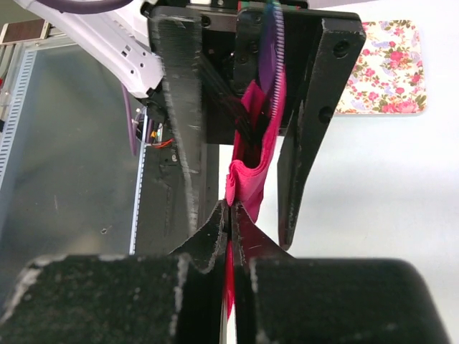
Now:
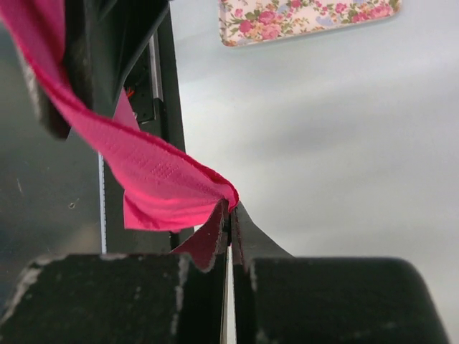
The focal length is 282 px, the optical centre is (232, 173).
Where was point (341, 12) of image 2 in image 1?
[373, 100]
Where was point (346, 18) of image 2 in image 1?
[377, 106]
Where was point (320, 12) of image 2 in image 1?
[355, 96]
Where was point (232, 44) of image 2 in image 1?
hidden
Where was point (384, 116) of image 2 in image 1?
[401, 200]
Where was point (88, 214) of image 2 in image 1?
[118, 242]
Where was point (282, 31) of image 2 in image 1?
hidden
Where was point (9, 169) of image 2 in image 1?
[48, 185]
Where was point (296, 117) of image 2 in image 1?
[323, 187]
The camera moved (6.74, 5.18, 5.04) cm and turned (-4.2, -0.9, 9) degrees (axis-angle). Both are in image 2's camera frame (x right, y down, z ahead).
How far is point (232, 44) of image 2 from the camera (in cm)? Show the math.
Same point in image 1: hidden, so can't triangulate
Depth by eye: about 50.0 cm
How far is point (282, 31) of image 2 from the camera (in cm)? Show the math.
Same point in image 1: hidden, so can't triangulate
Depth by eye: about 48.4 cm
